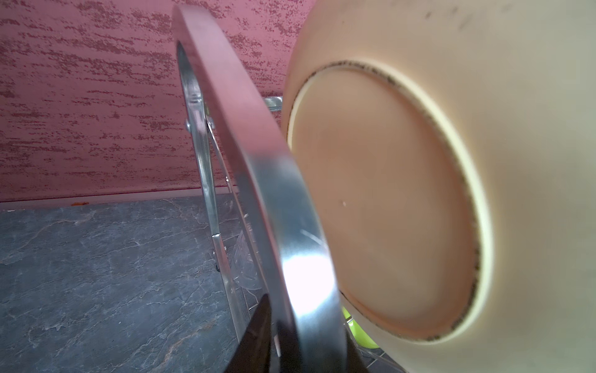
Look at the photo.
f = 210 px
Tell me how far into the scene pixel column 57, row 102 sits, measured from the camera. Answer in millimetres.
298 millimetres

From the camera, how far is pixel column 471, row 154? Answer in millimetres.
52 millimetres

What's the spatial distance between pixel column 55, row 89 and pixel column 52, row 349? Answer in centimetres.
34.2 centimetres

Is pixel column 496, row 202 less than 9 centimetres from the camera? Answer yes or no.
yes

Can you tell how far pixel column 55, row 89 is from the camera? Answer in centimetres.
28.5 centimetres

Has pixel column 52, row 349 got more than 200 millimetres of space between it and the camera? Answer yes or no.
yes

